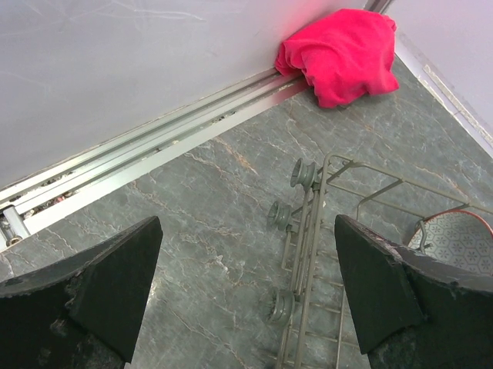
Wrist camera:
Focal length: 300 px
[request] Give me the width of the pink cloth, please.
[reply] It's about 17.3 cm across.
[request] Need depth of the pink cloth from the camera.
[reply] The pink cloth sits about 39.4 cm away.
